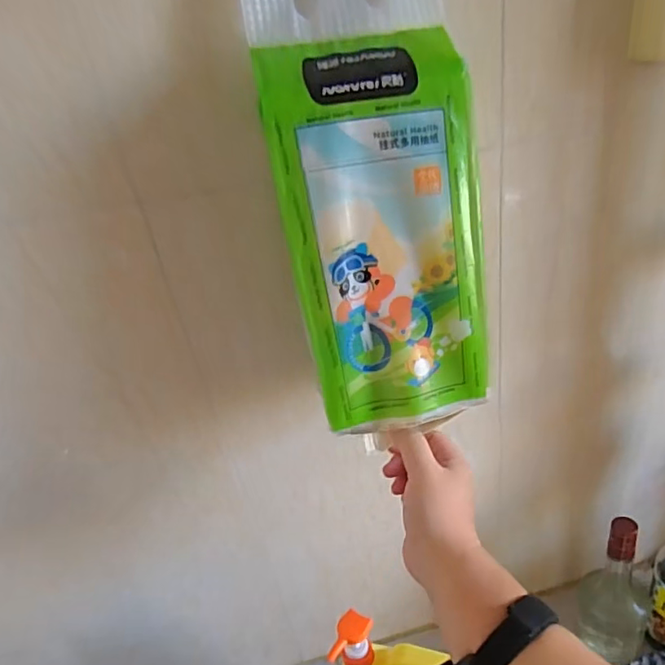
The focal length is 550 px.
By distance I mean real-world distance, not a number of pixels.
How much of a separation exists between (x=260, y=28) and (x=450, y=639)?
43.0 centimetres

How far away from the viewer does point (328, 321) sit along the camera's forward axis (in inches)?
16.12

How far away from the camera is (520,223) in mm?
513

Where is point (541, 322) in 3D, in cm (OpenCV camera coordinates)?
(22.0, -1.0, 55.9)

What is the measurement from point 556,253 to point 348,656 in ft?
1.501

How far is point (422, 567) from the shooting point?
0.379m

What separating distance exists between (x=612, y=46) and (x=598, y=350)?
0.296 meters

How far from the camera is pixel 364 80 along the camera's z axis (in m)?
0.381

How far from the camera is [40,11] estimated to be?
0.412 m

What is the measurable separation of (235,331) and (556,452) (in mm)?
414

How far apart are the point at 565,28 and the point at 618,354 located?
33.4 cm

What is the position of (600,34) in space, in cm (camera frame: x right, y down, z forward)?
(21.8, -23.7, 45.2)

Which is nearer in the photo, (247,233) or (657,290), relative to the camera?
(247,233)

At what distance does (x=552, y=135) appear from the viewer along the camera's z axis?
0.485 metres

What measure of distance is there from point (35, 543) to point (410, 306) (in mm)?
470

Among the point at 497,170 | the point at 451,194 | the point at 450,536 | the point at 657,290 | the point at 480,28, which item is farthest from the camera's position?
the point at 657,290

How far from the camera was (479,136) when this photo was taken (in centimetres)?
48.0

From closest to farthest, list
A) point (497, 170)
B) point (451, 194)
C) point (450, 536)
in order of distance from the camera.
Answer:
1. point (450, 536)
2. point (451, 194)
3. point (497, 170)

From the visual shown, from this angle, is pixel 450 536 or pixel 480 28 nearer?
pixel 450 536

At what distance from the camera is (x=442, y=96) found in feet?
1.259

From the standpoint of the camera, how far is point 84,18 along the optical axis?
417mm

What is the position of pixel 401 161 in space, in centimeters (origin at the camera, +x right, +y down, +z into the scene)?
(5.0, -11.5, 39.1)
